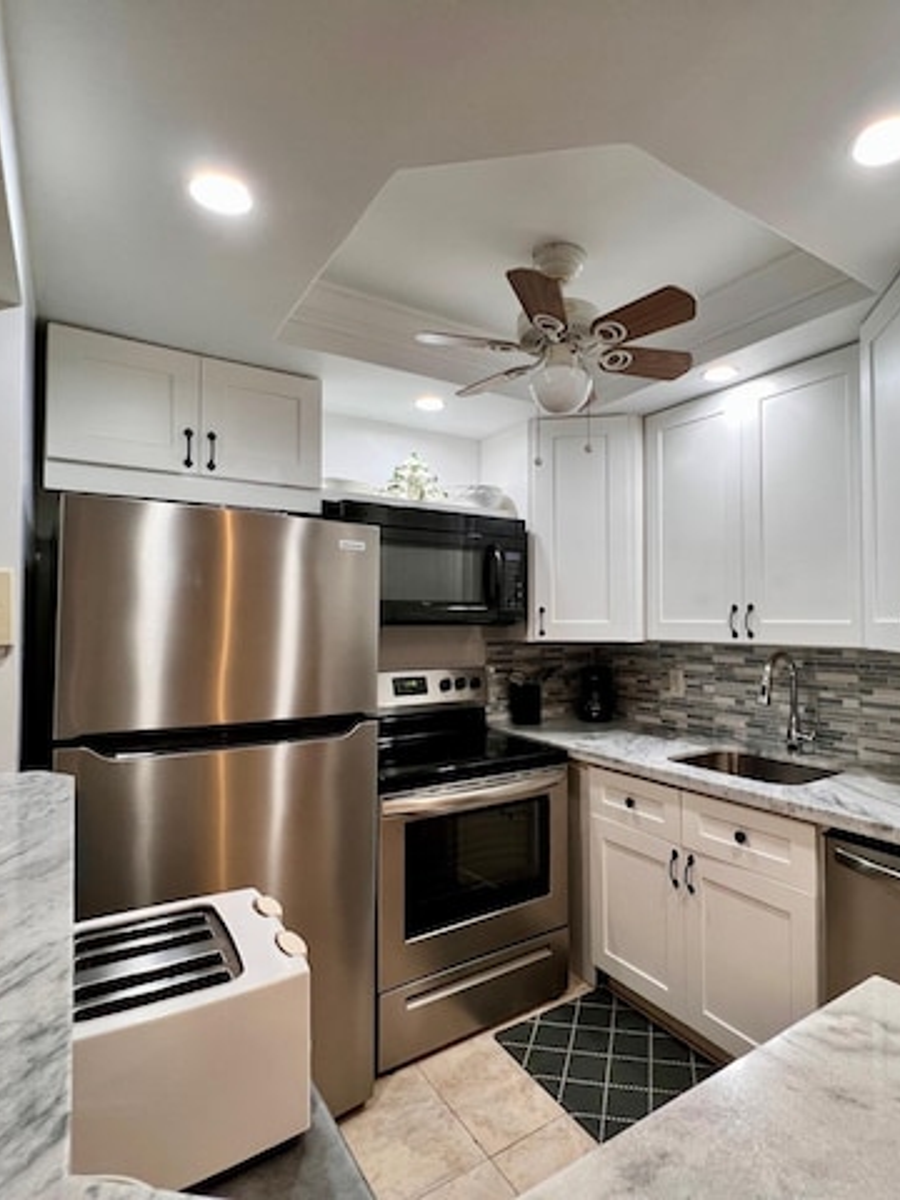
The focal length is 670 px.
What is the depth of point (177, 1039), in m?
0.761
